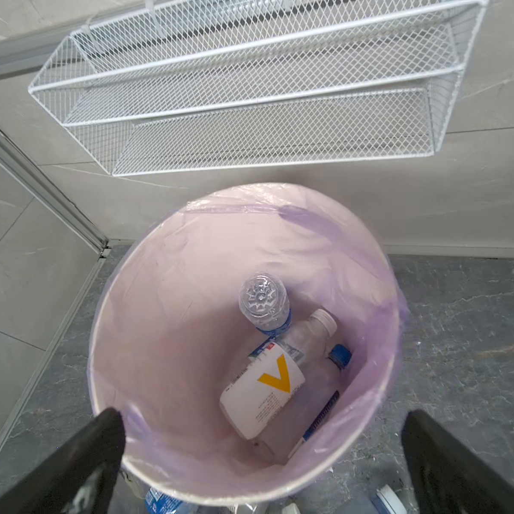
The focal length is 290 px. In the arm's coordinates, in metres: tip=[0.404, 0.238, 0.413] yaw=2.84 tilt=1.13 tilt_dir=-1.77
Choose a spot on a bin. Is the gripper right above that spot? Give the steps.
Bin: pixel (175, 338)
Going straight down, the gripper lands at: (301, 455)
Error right in the picture ≈ -0.162 m
Error up in the picture ≈ 0.132 m
Picture right, in the arm's axes = (cos(yaw), sin(yaw)) = (cos(2.84), sin(2.84)) = (-0.955, 0.297)
Picture up, in the arm's axes = (-sin(yaw), cos(yaw)) = (-0.297, -0.955)
Move = error right × picture right + error up × picture up = -0.162 × (-0.955, 0.297) + 0.132 × (-0.297, -0.955) = (0.116, -0.174) m
Goal = tip + move = (0.404, 0.238) + (0.116, -0.174) = (0.520, 0.064) m
Length of the move = √(0.116² + (-0.174)²) = 0.209 m
Lined up (within 0.02 m)? 0.209 ≥ 0.02, so no
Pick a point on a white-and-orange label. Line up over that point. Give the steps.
White-and-orange label: pixel (255, 397)
Going straight down, the gripper lands at: (301, 455)
Error right in the picture ≈ -0.069 m
Error up in the picture ≈ 0.070 m
Picture right, in the arm's axes = (cos(yaw), sin(yaw)) = (cos(2.84), sin(2.84)) = (-0.955, 0.297)
Picture up, in the arm's axes = (-sin(yaw), cos(yaw)) = (-0.297, -0.955)
Move = error right × picture right + error up × picture up = -0.069 × (-0.955, 0.297) + 0.070 × (-0.297, -0.955) = (0.045, -0.087) m
Goal = tip + move = (0.404, 0.238) + (0.045, -0.087) = (0.449, 0.151) m
Length of the move = √(0.045² + (-0.087)²) = 0.098 m
Already lined up (within 0.02 m)? 0.098 ≥ 0.02, so no
